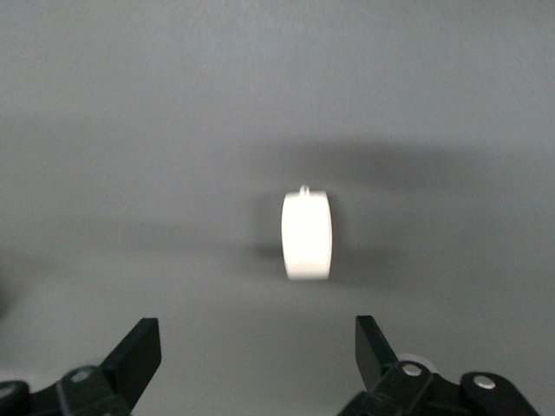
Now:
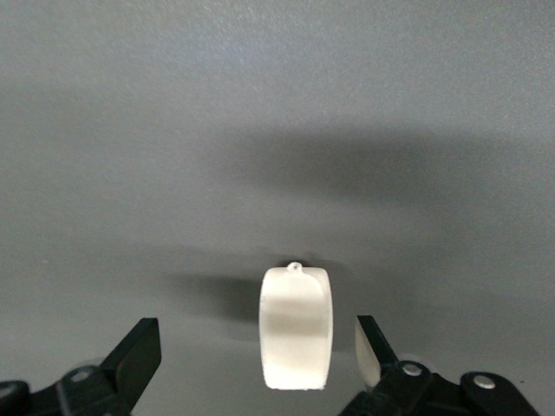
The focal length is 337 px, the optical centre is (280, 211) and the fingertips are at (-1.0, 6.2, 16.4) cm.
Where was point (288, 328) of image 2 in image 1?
[301, 237]
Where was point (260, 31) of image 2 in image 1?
[264, 35]
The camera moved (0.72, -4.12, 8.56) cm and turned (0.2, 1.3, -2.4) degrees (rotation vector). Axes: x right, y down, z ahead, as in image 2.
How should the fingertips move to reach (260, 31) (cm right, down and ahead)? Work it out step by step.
Match in image 1: (264, 35)
Lens distortion: small
Corrected for the turn = (264, 35) rotated by (-0.2, -1.3, 2.4) degrees = (264, 36)
Parallax in y = 36 - 31 = 5 px, too small to triangulate
Depth ~ 14.9 cm
Right of the camera = (x - centre x) * depth / focal length = (260 - 280) * 14.9 / 337 = -0.9 cm
Down from the camera = (y - centre y) * depth / focal length = (31 - 211) * 14.9 / 337 = -8.0 cm
From the fingertips = (right, down, depth) - fingertips = (-0.9, -8.0, 14.9) - (-1.0, 6.2, 16.4) = (0.1, -14.2, -1.5) cm
Between the fingers? no
